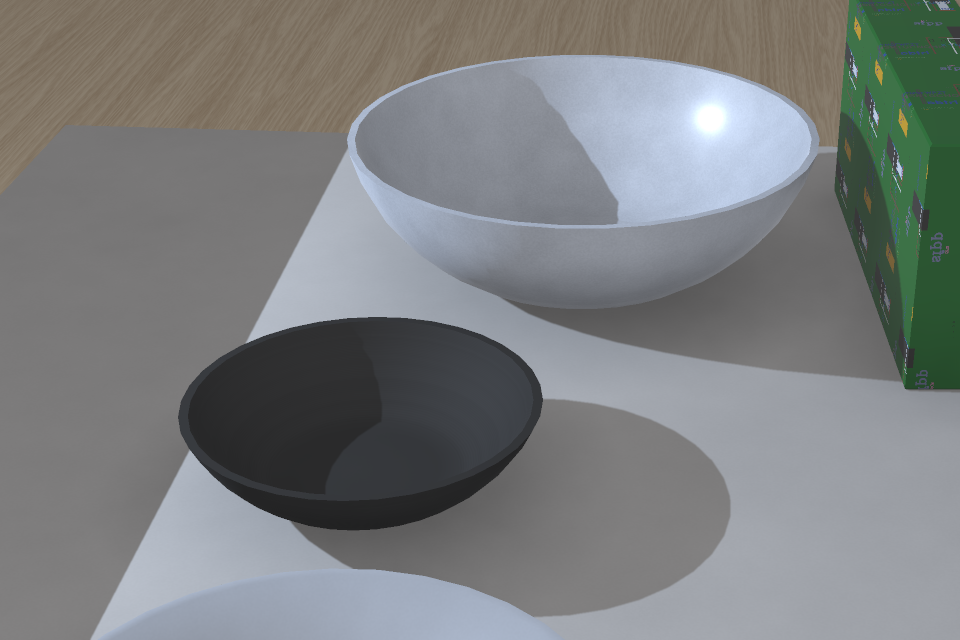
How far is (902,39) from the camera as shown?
655 mm

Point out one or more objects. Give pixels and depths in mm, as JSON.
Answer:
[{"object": "bowl", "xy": [583, 173], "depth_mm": 746}]

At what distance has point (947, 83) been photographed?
0.612 meters

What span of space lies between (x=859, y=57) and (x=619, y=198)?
0.115 m

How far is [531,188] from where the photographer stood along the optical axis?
0.741 meters

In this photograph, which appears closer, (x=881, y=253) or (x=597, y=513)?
(x=597, y=513)

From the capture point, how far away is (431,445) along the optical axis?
1.872ft

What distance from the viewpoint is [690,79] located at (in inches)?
28.99

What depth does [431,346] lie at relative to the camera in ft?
1.937

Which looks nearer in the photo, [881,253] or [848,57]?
[881,253]

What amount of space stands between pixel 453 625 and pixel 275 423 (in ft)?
0.440

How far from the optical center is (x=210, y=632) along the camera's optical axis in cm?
46.6

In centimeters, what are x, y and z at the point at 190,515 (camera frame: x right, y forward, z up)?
(-9.0, 54.4, -6.1)

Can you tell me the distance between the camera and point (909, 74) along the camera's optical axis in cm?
62.1

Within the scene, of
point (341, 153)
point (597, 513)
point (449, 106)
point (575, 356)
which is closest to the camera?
point (597, 513)

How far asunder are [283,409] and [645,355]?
13.5 cm

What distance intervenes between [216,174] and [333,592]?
0.351 meters

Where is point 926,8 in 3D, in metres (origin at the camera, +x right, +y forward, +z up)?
(0.175, 0.687, 0.122)
